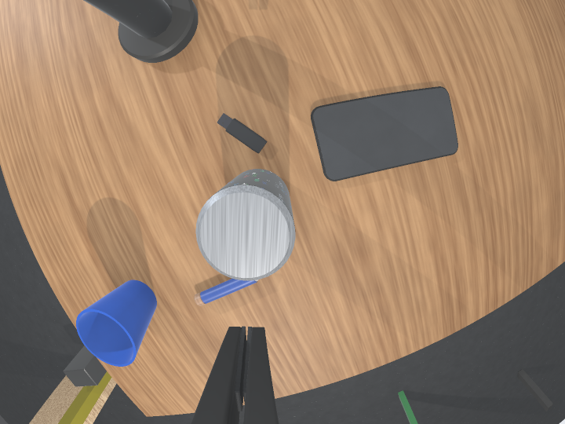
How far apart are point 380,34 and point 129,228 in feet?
1.17

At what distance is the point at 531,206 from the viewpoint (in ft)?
1.00

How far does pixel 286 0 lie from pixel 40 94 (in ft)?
1.08

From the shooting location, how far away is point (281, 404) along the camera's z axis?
143.8 centimetres

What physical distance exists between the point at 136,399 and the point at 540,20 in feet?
2.91

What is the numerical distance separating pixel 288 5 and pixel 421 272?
0.34 meters

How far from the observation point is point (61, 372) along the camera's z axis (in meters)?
1.44

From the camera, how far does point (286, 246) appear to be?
185 millimetres

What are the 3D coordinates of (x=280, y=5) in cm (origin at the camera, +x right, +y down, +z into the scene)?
(-0.2, -21.8, 25.2)

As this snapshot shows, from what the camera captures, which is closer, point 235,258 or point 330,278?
point 235,258

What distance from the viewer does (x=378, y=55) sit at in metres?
0.27

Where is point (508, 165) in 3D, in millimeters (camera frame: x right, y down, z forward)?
(291, -60, 292)

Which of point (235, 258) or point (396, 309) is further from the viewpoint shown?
point (396, 309)

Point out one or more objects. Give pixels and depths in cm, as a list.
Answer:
- can [247,226]: 18.2 cm
- marker [221,290]: 31.1 cm
- USB stick [242,133]: 27.8 cm
- cup [128,313]: 25.7 cm
- phone [384,132]: 27.8 cm

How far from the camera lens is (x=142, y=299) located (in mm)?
296

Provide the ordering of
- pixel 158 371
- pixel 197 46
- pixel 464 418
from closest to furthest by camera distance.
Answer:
1. pixel 197 46
2. pixel 158 371
3. pixel 464 418

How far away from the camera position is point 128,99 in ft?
0.90

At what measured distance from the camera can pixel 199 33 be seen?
0.849 ft
